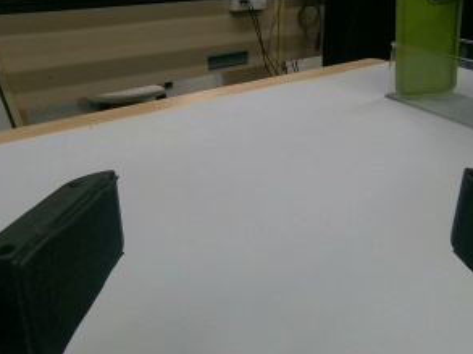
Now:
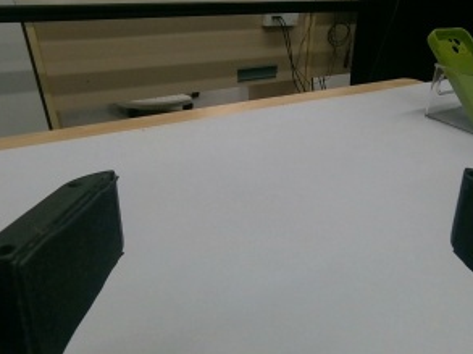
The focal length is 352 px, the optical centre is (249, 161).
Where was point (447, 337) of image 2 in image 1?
[388, 327]
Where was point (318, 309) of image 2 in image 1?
[257, 308]
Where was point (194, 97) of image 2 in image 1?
[167, 88]
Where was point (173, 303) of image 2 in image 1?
[103, 313]
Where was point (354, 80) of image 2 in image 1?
[326, 62]
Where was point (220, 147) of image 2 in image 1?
[171, 141]
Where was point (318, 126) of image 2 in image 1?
[276, 113]
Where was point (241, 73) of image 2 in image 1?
[212, 60]
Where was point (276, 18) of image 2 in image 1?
[244, 2]
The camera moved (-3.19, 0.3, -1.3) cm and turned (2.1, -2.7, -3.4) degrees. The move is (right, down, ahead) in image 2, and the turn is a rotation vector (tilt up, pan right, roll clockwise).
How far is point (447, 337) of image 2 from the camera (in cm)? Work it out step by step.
Same point in image 1: (388, 327)
Lens distortion: small
Corrected for the turn = (388, 327) rotated by (-2.1, 2.7, 3.4) degrees = (399, 355)
Disparity in x = 399 − 447 = -48 px
Pixels from centre = 399 − 249 = 150 px
Depth = (focal length × move right − pixels from centre × move ahead) ÷ disparity = (352 × (-3.19) − 150 × (-1.3)) ÷ (-48) = (-1122.88 − (-195)) ÷ (-48) = -927.88 ÷ (-48) = 19.3 cm
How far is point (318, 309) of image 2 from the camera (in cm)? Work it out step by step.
Same point in image 1: (257, 308)
Lens distortion: small
Corrected for the turn = (257, 308) rotated by (-2.1, 2.7, 3.4) degrees = (265, 324)
Disparity in x = 265 − 318 = -53 px
Pixels from centre = 265 − 249 = 16 px
Depth = (focal length × move right − pixels from centre × move ahead) ÷ disparity = (352 × (-3.19) − 16 × (-1.3)) ÷ (-53) = (-1122.88 − (-20.8)) ÷ (-53) = -1102.08 ÷ (-53) = 20.8 cm
